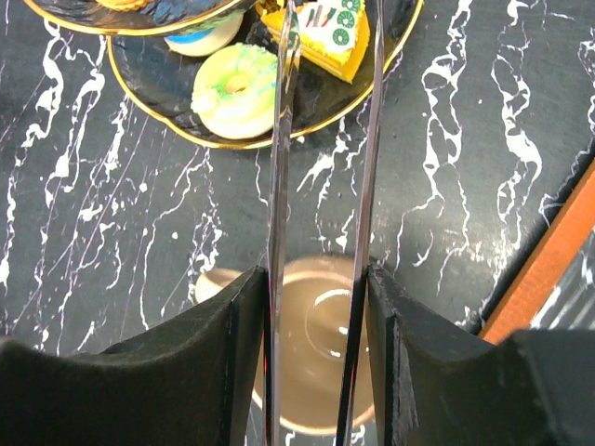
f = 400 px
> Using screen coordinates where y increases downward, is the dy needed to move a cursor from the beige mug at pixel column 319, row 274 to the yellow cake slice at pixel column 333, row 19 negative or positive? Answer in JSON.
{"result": "negative"}
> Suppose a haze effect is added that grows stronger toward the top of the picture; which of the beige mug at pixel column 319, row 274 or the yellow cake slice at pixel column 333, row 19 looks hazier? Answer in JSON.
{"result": "the yellow cake slice"}
